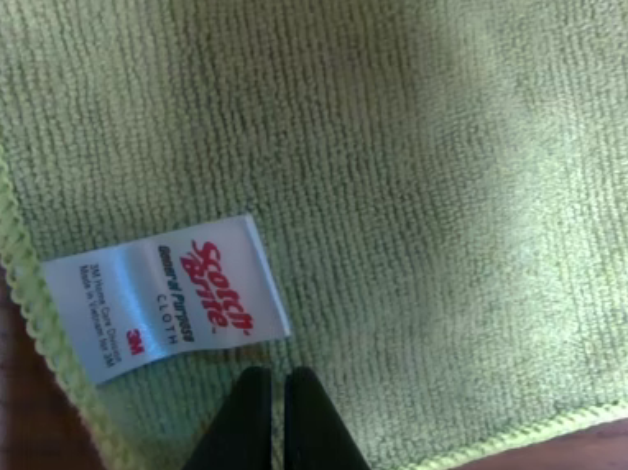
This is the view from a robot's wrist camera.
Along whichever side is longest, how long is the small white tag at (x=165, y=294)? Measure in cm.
Roughly 3.6 cm.
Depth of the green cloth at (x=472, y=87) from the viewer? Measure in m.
Roughly 0.106 m.
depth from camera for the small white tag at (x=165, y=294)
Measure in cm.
Roughly 9.2 cm.
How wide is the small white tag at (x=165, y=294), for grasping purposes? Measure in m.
Roughly 0.021 m.
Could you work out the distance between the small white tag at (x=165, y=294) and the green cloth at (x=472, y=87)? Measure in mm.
Roughly 71 mm.
